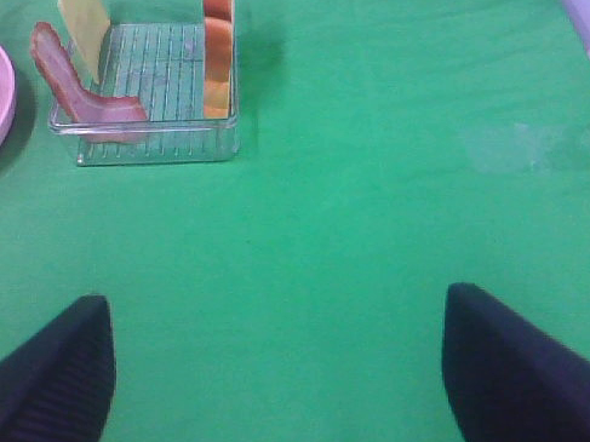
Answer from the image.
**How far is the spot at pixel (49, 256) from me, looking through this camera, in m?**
0.403 meters

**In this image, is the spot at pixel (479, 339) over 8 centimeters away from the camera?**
yes

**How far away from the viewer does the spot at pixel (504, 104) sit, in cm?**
50.4 centimeters

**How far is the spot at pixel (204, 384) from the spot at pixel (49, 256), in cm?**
13.9 centimeters

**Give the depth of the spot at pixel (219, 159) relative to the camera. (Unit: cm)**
45.8 centimeters

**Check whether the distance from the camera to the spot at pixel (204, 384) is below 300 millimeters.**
no

